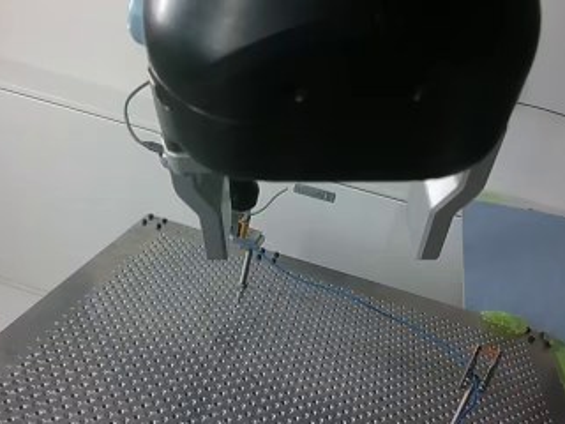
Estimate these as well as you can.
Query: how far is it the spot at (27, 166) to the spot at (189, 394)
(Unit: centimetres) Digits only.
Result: 128.4
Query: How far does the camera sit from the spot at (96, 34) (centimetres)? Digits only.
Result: 176.3
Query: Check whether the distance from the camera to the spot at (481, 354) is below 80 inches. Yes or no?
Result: Yes.
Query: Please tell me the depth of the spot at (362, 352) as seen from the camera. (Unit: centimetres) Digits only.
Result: 84.6
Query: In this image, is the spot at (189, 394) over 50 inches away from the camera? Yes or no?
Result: No.
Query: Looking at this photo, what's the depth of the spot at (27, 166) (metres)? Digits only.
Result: 1.700
